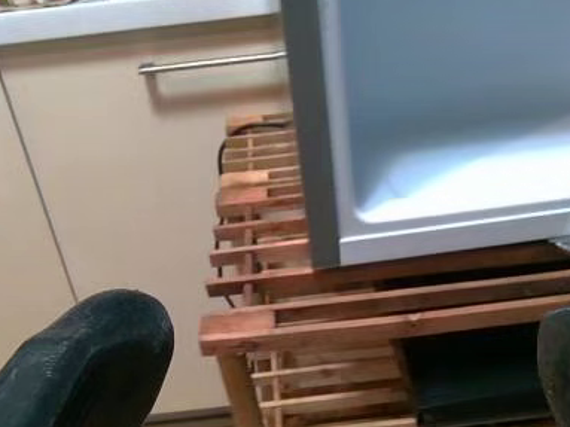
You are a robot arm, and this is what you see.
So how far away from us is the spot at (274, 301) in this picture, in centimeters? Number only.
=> 47.8
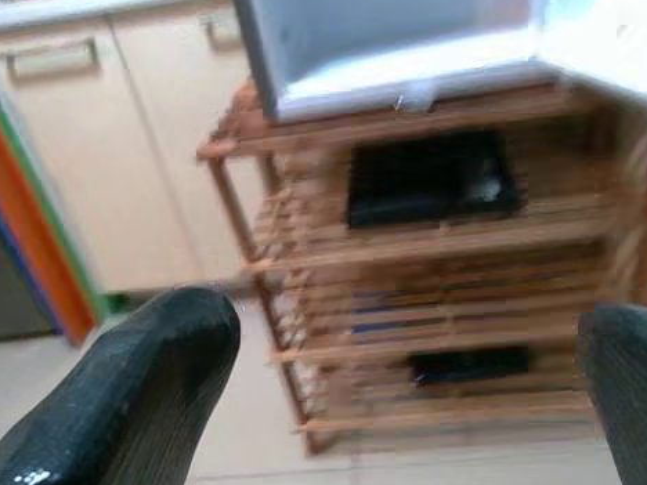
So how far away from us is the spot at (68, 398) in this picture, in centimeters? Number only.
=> 6.5
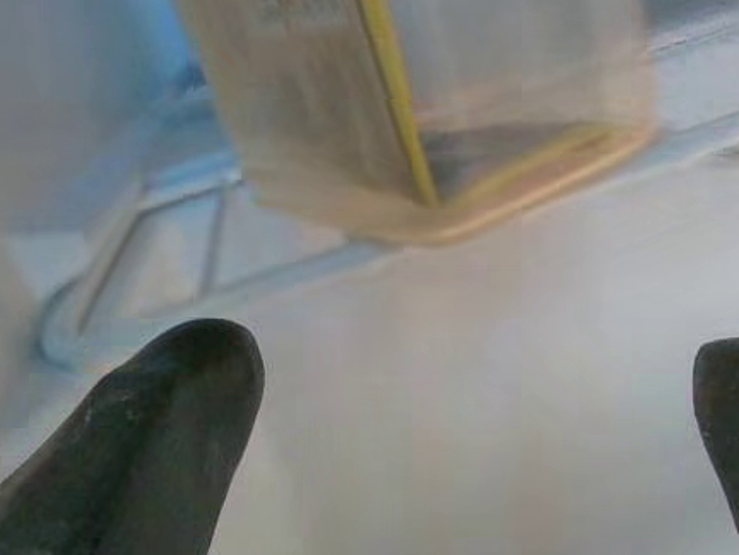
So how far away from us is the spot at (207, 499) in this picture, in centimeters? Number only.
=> 8.4
